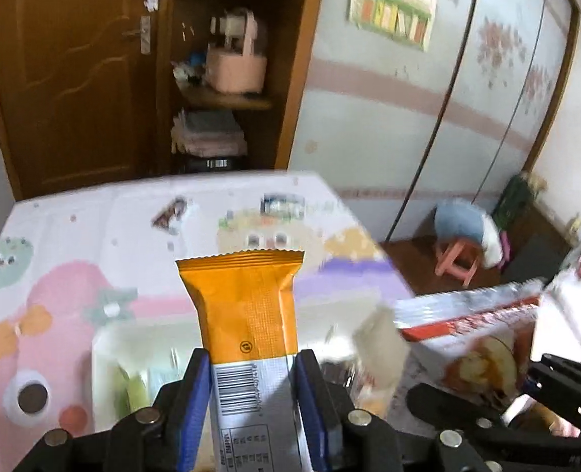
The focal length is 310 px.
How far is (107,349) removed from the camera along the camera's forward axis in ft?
0.711

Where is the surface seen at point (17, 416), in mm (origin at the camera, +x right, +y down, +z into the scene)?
(-282, 179, 184)

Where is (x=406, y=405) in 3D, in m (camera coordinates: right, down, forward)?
(0.061, 0.081, 0.129)

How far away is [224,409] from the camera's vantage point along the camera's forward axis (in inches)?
3.84

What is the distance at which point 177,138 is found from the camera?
1.251 meters

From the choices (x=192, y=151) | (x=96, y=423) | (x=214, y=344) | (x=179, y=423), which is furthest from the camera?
(x=192, y=151)

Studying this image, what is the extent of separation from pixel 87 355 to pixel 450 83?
1549 mm

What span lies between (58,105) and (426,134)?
1.721 m

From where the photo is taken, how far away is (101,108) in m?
1.199

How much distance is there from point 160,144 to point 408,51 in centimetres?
122.5

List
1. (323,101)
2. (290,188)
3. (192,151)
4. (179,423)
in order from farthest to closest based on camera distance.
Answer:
(192,151), (323,101), (290,188), (179,423)

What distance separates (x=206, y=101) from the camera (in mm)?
942

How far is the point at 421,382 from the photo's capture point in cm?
12.7

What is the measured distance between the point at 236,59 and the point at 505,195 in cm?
216.4

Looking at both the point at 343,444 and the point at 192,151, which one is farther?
the point at 192,151

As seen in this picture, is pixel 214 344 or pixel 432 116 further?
pixel 432 116

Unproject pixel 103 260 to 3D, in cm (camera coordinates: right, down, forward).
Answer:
(-26.2, 2.8, 38.0)

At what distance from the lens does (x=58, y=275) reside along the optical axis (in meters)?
0.339

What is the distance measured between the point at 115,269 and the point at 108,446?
0.379 meters

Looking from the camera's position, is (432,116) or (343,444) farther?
(432,116)

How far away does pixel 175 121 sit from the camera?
132.0 centimetres

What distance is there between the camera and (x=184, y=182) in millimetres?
570

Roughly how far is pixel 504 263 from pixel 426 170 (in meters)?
1.042
